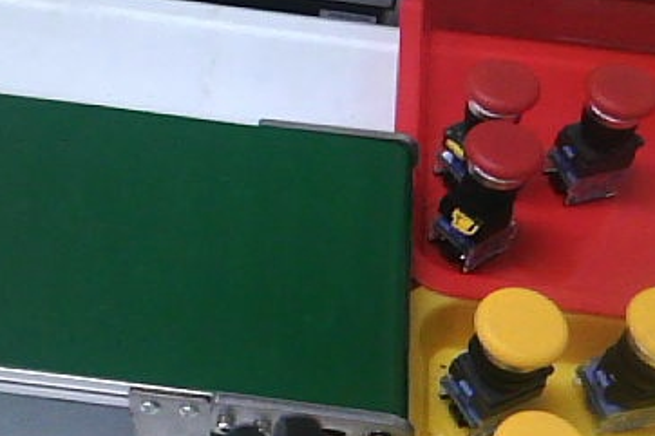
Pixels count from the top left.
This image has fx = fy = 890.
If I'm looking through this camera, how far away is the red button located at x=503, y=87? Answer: approx. 45.2 centimetres
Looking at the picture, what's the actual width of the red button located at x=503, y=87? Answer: approx. 3.6 centimetres
